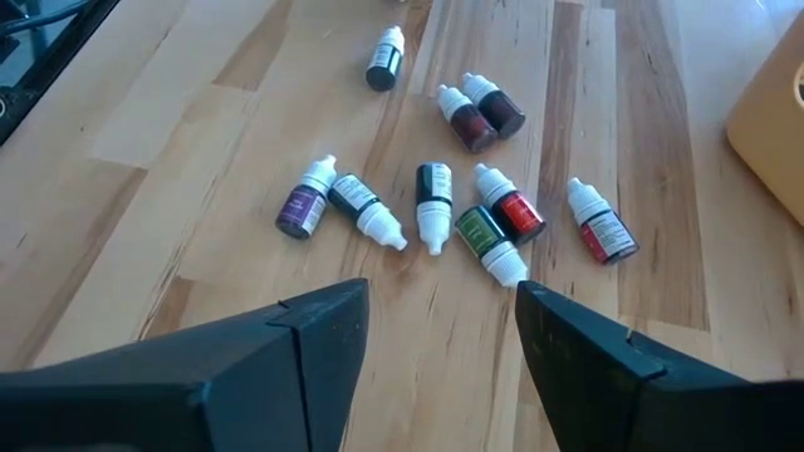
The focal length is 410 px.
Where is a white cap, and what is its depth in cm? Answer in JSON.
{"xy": [587, 202], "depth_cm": 20.8}
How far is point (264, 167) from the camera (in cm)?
23.4
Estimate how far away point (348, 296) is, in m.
0.089
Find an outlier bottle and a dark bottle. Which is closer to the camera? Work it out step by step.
Outlier bottle: at (353, 199), depth ≈ 20.5 cm
Dark bottle: at (472, 129), depth ≈ 22.8 cm
Compare the depths: 20.5 < 22.8
Closer: outlier bottle
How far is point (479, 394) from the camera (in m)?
0.181
